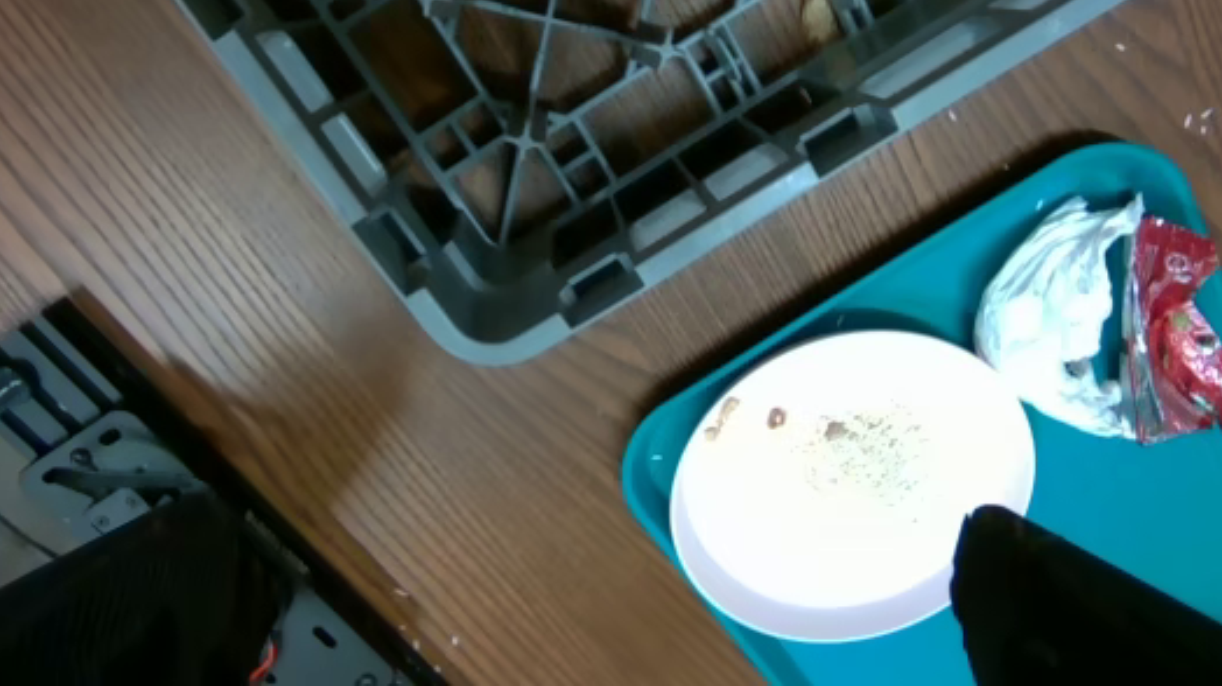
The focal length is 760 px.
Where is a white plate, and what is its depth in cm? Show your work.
Location: (815, 544)
Edge pixels: (735, 620), (960, 348)
Span in the image = √((960 − 735)² + (620 − 348)²) = 353 px
Real span ≈ 18.5 cm
Depth = focal length × real span ÷ span in the image = 760 × 18.5 ÷ 353 = 39.8 cm
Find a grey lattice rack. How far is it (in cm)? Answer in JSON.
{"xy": [504, 285], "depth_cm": 29.7}
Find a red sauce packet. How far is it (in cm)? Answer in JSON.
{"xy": [1183, 390], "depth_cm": 37.6}
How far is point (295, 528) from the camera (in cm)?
39.6
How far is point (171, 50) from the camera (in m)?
0.314
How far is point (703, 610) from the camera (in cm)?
42.9
